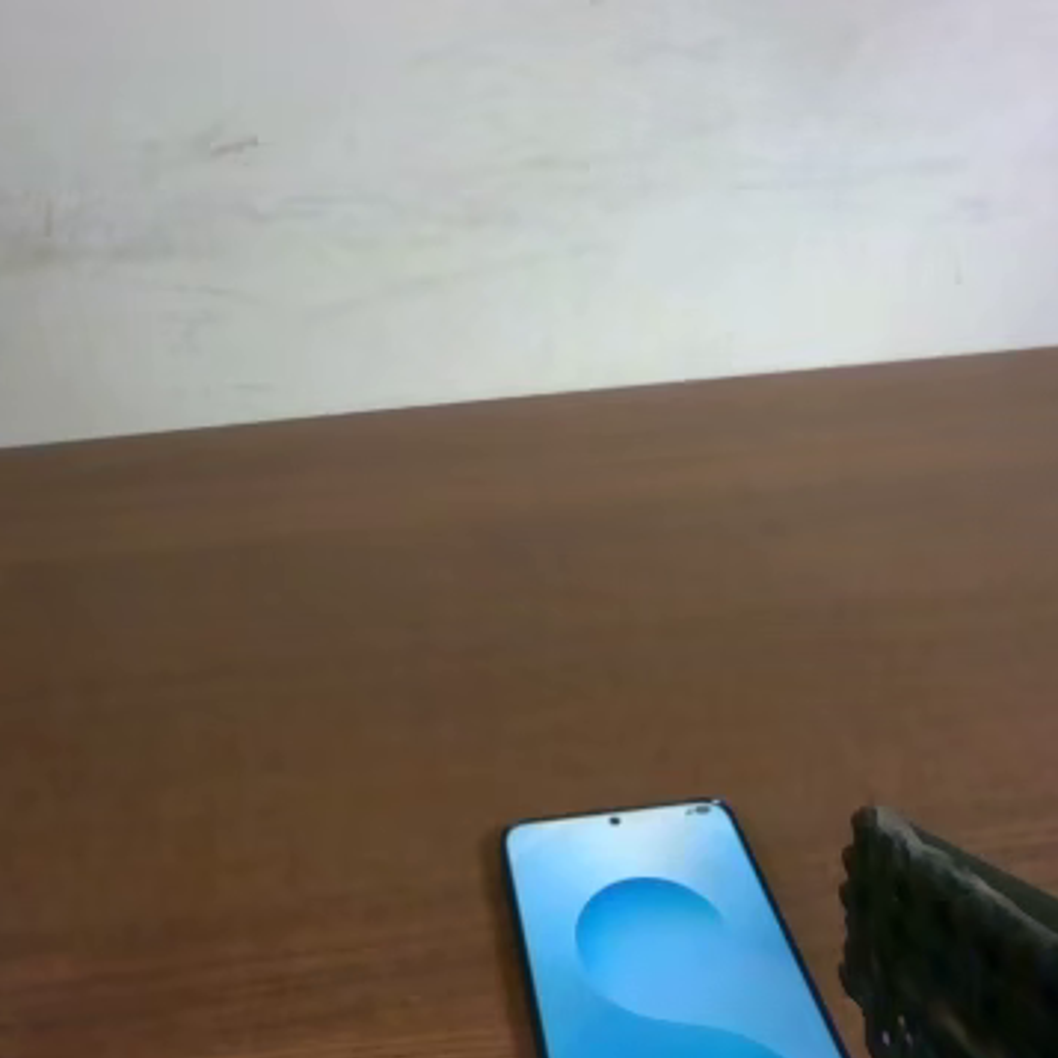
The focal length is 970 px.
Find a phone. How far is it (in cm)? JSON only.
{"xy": [668, 976], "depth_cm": 26.1}
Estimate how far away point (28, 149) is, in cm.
52.6
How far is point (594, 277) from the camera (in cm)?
58.2
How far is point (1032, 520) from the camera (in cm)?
45.3
